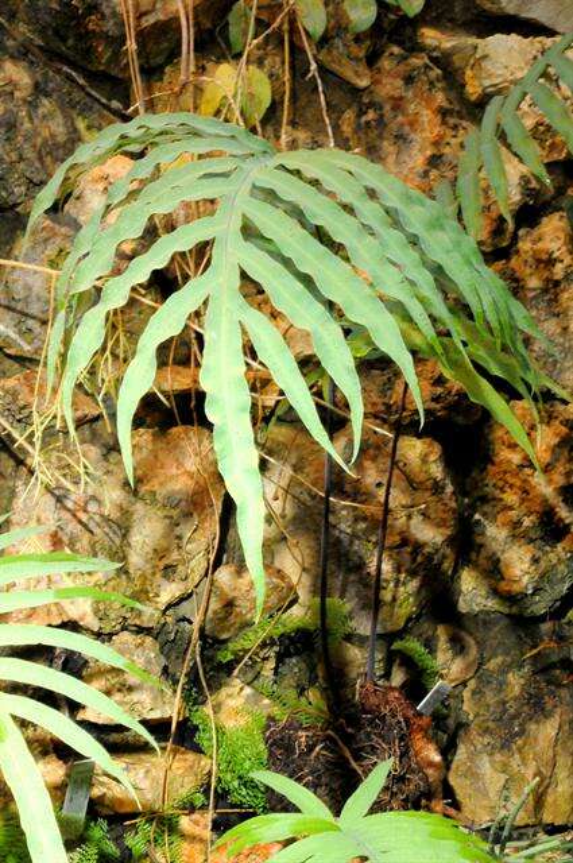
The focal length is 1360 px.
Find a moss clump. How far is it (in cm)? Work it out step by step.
Position in the image: (236, 755)
Edges: (200, 707), (258, 811)
Size in pixels = sqrt((258 - 200)^2 + (811 - 707)^2) = 119 px
True size ≈ 12.5 cm
Depth = focal length * true size / size in pixels = 1360 * 12.5 / 119 = 142.9 cm
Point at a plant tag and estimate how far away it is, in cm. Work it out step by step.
Position in the image: (76, 798)
Edges: (69, 839), (85, 759)
Size in pixels = sqrt((85 - 69)^2 + (839 - 759)^2) = 82 px
True size ≈ 8.0 cm
Depth = focal length * true size / size in pixels = 1360 * 8.0 / 82 = 132.7 cm
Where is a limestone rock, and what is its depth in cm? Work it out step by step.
Position in the image: (360, 521)
Edges: (266, 451), (446, 577)
Size in pixels = sqrt((446 - 266)^2 + (577 - 451)^2) = 220 px
True size ≈ 24.7 cm
Depth = focal length * true size / size in pixels = 1360 * 24.7 / 220 = 152.7 cm
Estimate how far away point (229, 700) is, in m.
1.463
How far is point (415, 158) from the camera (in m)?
1.551
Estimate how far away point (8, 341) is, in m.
1.476
